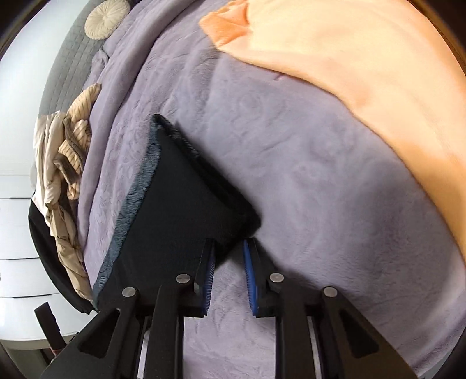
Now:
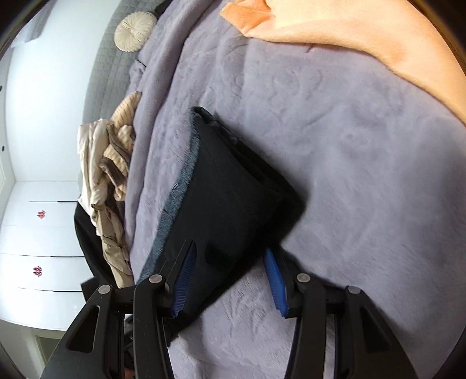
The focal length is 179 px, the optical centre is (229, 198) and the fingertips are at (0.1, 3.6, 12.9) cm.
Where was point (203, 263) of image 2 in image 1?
[165, 268]
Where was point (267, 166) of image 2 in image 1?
[226, 182]
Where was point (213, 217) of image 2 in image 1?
[173, 226]
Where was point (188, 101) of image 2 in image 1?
[150, 107]
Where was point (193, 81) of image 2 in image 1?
[158, 87]
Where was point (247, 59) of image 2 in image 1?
[216, 75]
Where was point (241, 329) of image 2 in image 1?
[205, 326]
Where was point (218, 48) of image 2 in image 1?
[188, 56]
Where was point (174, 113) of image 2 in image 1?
[134, 116]
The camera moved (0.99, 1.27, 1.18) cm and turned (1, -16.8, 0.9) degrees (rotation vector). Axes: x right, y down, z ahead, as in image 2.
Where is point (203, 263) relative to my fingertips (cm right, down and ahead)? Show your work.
Match in image 1: (165, 268)
Lens distortion: too large to triangulate
Estimated depth ≈ 15.3 cm
Right of the camera ≈ -2.3 cm
Down from the camera ≈ 5.9 cm
From the fingertips = (right, down, depth) - fingertips = (-2.3, 5.9, 15.3) - (0.1, 3.6, 12.9) = (-2.4, 2.3, 2.4) cm
Between the fingers? no
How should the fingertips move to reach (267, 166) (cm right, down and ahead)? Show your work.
Match in image 1: (226, 182)
Lens distortion: too large to triangulate
Estimated depth ≈ 11.1 cm
Right of the camera = (x - centre x) × depth / focal length = (267 - 229) × 11.1 / 179 = 2.4 cm
Down from the camera = (y - centre y) × depth / focal length = (166 - 198) × 11.1 / 179 = -2.0 cm
From the fingertips = (right, down, depth) - fingertips = (2.4, -2.0, 11.1) - (0.1, 3.6, 12.9) = (2.3, -5.6, -1.8) cm
Between the fingers? no
